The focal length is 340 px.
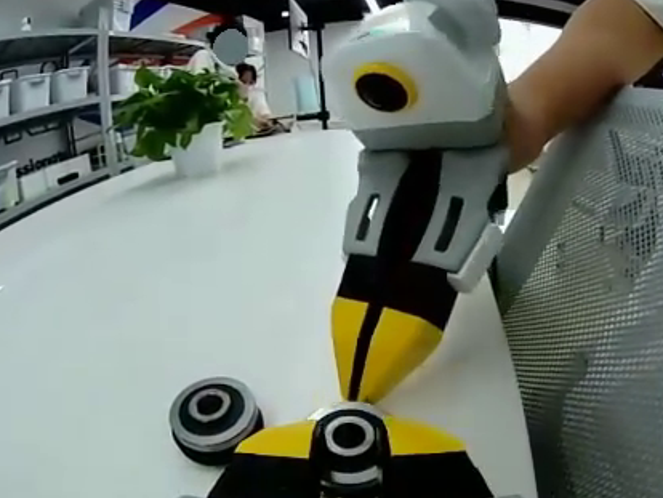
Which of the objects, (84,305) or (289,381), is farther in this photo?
(84,305)

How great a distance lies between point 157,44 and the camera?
7.894 feet

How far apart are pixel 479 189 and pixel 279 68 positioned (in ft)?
18.673

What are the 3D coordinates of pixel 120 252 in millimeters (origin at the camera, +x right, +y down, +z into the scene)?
(-266, 0, 367)

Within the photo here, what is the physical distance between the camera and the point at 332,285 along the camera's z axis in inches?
10.38

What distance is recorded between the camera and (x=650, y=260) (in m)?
0.122

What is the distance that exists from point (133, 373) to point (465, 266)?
0.199 meters

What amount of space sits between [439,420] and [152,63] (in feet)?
12.333

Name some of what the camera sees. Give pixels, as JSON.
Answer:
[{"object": "rubber ring", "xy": [353, 420]}]

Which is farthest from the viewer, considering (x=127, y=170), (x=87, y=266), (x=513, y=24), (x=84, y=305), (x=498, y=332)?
(x=513, y=24)

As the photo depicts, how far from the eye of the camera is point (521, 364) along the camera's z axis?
0.189 m

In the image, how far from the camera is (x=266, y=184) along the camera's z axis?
2.031ft

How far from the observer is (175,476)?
0.115 m

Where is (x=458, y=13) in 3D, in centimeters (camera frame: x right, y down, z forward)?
(4.9, -9.8, 10.7)

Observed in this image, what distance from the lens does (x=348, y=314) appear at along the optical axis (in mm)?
153

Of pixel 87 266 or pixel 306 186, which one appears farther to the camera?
pixel 306 186

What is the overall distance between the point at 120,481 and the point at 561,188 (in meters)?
0.340

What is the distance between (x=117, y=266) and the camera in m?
0.328
